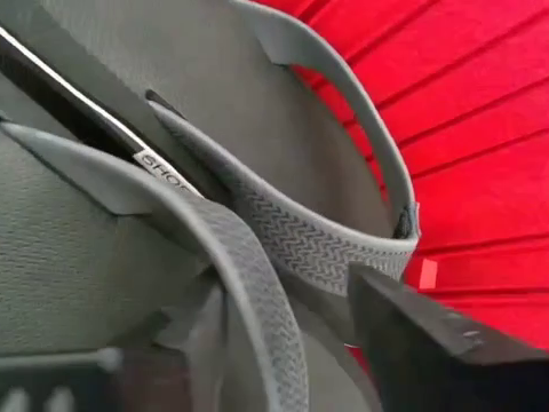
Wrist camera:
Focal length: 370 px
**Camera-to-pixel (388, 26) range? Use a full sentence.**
Pixel (388, 26) has a depth from the camera of 0.170 m.

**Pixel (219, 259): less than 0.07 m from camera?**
no

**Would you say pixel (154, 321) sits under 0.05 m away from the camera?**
no

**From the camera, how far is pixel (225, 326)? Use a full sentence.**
Along the camera's viewing axis, pixel (225, 326) is 0.091 m out.

